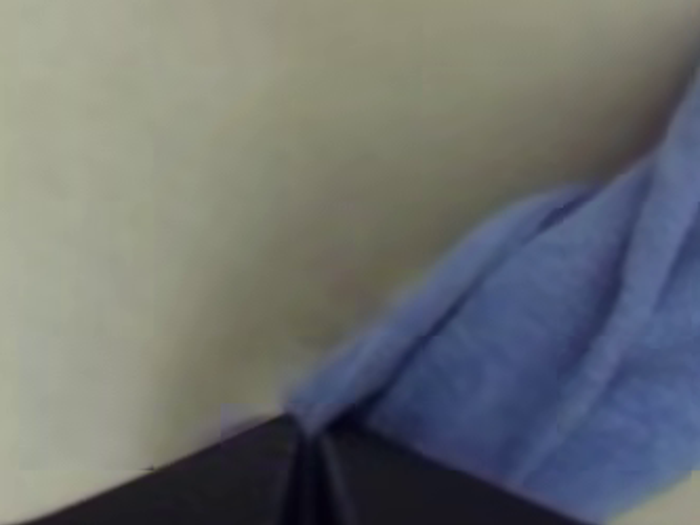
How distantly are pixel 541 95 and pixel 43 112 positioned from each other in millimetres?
180

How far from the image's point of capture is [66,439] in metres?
0.236

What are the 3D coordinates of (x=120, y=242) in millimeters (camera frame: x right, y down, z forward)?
(-77, -7, 237)

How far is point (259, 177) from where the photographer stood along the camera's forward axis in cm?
24.4

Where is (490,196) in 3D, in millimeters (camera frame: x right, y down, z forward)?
(51, -24, 258)

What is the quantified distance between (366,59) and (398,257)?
71 millimetres

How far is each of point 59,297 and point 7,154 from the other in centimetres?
5.3

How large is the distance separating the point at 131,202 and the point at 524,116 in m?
0.145

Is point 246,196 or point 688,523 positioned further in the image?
point 688,523

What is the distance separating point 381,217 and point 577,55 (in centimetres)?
10.1

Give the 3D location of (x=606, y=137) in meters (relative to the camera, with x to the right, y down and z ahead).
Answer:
(0.100, -0.048, 0.267)

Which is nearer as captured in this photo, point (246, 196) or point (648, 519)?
point (246, 196)

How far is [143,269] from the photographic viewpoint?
0.784 ft

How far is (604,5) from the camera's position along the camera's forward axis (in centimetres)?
26.5

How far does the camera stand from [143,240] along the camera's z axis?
23.8 centimetres

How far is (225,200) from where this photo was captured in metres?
0.243

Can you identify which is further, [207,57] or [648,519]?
[648,519]

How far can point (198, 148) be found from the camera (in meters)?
0.240

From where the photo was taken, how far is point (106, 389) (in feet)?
0.782

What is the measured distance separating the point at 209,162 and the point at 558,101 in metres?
0.131

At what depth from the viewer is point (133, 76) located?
23.5cm
